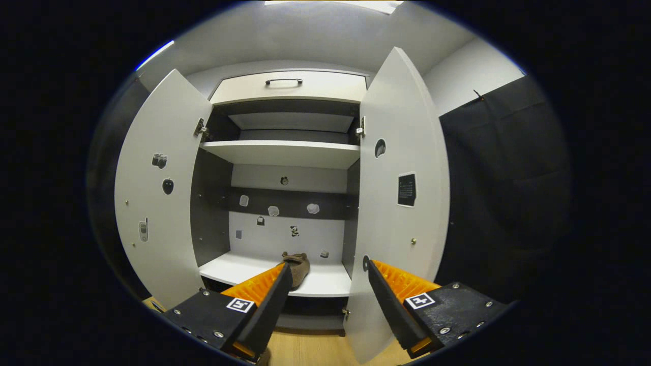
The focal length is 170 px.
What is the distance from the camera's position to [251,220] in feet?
2.186

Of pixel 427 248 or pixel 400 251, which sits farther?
pixel 400 251

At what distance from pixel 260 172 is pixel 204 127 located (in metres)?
0.359

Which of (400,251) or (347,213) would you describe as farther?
(347,213)

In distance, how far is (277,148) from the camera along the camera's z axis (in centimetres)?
47.0

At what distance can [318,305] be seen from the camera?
0.488 meters

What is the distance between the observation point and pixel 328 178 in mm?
729

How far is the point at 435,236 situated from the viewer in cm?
13.4

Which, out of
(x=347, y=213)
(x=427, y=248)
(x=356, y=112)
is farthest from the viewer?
(x=347, y=213)

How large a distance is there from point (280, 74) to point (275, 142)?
340 mm

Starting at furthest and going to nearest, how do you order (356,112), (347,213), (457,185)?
(457,185)
(347,213)
(356,112)

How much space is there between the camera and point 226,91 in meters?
0.420

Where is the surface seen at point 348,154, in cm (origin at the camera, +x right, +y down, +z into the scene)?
(7.3, -11.8, 51.5)

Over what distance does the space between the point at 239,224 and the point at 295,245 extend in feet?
0.918

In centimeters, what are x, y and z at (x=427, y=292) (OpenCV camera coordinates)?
(6.7, 7.8, 6.8)

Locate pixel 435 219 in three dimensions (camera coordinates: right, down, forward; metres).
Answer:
(0.115, 0.039, 0.139)

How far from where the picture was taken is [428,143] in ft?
0.516

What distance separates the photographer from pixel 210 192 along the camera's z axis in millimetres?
508

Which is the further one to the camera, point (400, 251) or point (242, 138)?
point (242, 138)

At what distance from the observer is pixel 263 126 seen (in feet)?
2.208

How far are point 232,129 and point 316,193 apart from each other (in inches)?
20.77

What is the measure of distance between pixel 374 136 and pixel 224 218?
692mm

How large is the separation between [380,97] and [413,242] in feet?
1.089
